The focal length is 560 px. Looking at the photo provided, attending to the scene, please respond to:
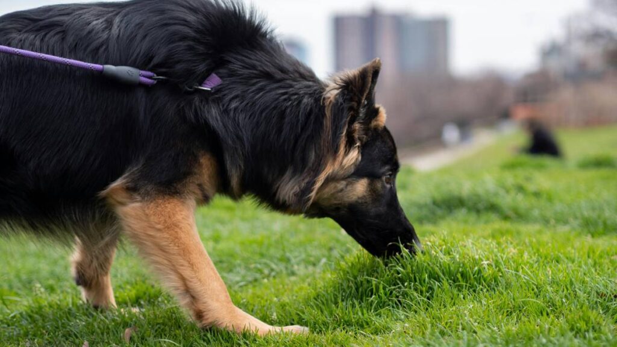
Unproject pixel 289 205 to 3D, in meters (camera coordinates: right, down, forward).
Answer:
(-0.12, 0.20, 3.49)

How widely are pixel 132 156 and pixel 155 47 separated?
63 cm

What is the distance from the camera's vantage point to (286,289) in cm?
399

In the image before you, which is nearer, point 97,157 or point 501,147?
point 97,157

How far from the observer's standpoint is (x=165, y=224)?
3.04m

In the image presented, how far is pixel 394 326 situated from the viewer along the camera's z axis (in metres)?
2.89

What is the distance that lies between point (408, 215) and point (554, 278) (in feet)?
9.31

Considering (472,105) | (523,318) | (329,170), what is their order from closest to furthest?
1. (523,318)
2. (329,170)
3. (472,105)

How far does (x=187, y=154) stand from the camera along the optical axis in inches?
119

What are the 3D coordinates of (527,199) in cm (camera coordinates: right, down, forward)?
(245, 29, 630)

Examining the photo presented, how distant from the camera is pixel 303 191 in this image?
3.38 m

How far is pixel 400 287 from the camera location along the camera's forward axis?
328 cm

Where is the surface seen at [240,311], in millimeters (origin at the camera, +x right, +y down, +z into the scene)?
(-385, 774, 3164)

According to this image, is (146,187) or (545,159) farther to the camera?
(545,159)

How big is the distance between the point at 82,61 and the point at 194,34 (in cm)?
63

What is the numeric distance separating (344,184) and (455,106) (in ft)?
137

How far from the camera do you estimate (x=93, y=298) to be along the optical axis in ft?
12.8

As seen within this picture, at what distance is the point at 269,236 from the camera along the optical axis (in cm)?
541

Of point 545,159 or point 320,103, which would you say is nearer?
point 320,103

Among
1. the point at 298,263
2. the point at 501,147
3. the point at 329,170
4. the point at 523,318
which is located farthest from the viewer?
the point at 501,147

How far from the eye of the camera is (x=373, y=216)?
3484 mm

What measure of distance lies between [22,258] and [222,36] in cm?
358

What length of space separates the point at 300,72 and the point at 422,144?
1316 inches
